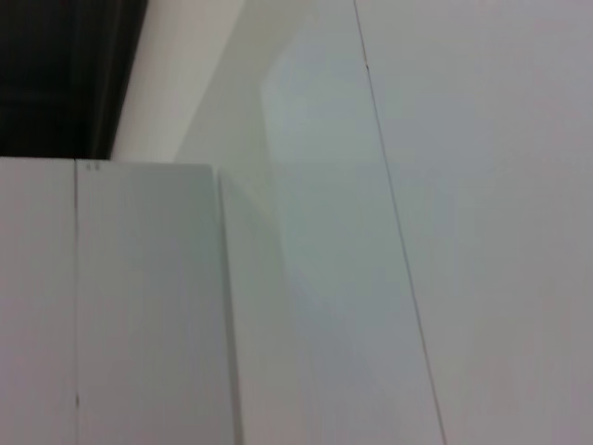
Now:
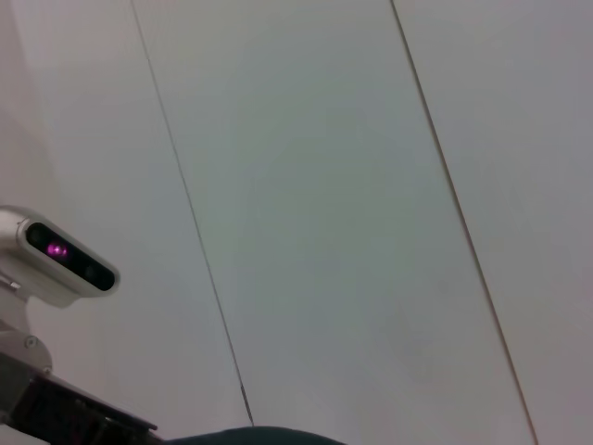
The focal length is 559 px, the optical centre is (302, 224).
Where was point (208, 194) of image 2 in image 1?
[442, 300]
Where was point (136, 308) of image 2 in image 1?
[349, 403]
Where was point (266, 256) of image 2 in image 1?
[509, 383]
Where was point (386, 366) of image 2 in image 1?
out of view
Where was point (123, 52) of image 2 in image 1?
[367, 150]
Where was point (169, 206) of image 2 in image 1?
[396, 305]
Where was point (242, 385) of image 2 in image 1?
out of view
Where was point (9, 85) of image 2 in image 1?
[257, 172]
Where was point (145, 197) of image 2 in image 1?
[371, 291]
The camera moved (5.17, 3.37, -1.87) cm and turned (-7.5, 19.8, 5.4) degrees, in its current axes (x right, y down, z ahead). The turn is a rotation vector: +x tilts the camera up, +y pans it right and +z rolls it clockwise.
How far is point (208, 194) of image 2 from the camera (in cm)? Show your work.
Match in image 1: (442, 300)
Lens distortion: small
Without the rotation = (442, 300) rotated by (7.5, -19.8, -5.4) degrees = (248, 221)
Shift in x = 248 - 208 = 40 px
Pixels from centre = 248 - 302 = -54 px
Depth = (focal length * move right - pixels from centre * move ahead) / shift = (559 * 5.17 - (-54) * (-1.87)) / 40 = (2890.03 - 100.98) / 40 = 2789.05 / 40 = 69.7 cm
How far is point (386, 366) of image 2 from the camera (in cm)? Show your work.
Match in image 1: out of view, so can't triangulate
Depth by eye ~ 53.8 cm
